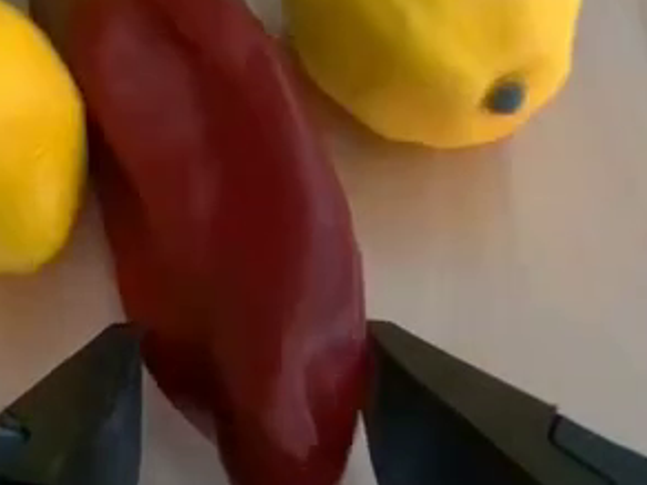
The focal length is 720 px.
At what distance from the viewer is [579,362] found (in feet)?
0.462

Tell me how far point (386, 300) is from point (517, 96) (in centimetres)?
4.3

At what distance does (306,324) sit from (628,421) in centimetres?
6.8

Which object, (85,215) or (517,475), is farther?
(85,215)

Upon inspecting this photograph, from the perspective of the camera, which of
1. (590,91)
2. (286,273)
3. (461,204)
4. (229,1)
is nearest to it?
(286,273)

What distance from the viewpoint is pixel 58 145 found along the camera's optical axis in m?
0.107

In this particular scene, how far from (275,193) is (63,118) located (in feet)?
0.117

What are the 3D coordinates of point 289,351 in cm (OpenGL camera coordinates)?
(-0.5, -1.5, -9.8)

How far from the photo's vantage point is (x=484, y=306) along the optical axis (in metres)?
0.143

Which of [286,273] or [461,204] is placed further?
[461,204]

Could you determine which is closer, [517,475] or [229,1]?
[517,475]

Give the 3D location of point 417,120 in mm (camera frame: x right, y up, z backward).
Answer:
(16, 22, -138)

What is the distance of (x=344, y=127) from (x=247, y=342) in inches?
2.81

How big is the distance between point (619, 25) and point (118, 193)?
132 millimetres

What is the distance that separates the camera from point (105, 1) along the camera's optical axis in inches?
4.85

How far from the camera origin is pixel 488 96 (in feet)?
0.439

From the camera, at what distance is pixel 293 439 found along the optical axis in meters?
0.094

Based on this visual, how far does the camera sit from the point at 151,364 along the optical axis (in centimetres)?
11.2

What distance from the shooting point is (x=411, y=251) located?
0.479 ft

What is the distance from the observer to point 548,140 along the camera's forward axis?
0.166 metres

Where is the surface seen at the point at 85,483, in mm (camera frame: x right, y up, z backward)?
(-23, -24, -68)

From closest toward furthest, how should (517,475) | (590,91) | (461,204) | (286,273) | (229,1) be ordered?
(517,475) → (286,273) → (229,1) → (461,204) → (590,91)

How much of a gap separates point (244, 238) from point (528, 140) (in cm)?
8.3
